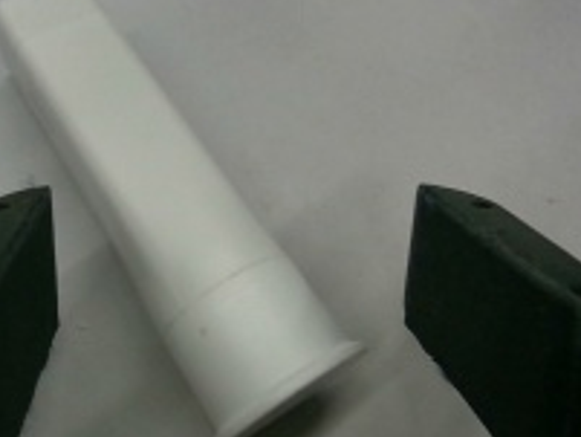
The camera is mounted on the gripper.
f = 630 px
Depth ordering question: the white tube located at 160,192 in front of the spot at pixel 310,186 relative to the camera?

Yes.

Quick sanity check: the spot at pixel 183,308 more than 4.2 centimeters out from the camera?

Yes.

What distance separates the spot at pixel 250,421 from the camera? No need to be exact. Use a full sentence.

The depth of the spot at pixel 250,421 is 9 centimeters.

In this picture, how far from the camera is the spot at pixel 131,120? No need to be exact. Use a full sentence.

Relative to the camera, the spot at pixel 131,120 sits at a depth of 10 centimeters.

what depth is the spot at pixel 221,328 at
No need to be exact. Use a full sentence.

The camera sees the spot at pixel 221,328 at a depth of 9 centimeters.

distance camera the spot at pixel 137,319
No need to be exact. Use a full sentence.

Relative to the camera, the spot at pixel 137,319 sits at a depth of 11 centimeters.

